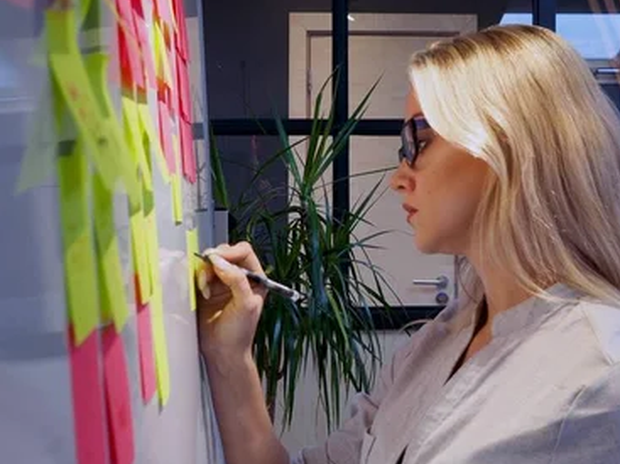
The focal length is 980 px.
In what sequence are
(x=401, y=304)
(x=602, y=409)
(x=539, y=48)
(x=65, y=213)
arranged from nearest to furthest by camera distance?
(x=65, y=213), (x=602, y=409), (x=539, y=48), (x=401, y=304)

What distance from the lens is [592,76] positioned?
110cm

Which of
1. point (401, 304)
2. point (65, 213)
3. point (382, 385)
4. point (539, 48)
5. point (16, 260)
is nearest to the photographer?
point (16, 260)

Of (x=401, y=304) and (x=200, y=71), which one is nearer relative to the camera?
(x=200, y=71)

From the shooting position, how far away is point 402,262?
14.3 ft

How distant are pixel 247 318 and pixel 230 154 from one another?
2.98 metres

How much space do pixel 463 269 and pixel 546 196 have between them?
1.09ft

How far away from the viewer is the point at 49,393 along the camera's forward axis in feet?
1.10

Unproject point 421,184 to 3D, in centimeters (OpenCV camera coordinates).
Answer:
(13, -6, 117)

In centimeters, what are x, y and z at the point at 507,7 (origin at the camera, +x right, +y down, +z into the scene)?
(106, -121, 524)

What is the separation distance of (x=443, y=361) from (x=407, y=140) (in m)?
0.28

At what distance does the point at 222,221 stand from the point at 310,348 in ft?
4.63

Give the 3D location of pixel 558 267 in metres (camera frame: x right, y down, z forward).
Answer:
(0.27, 0.04, 1.05)

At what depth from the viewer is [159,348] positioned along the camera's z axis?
0.71 metres

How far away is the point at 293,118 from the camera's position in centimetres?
417

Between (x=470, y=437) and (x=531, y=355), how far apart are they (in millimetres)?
108

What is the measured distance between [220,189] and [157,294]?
196 centimetres

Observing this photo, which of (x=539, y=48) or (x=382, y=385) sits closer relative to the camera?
(x=539, y=48)

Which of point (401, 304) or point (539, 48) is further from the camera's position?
point (401, 304)

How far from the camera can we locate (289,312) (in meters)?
2.76

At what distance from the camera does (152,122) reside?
723mm

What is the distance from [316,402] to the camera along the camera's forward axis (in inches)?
151

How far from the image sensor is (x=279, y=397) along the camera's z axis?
3.73m
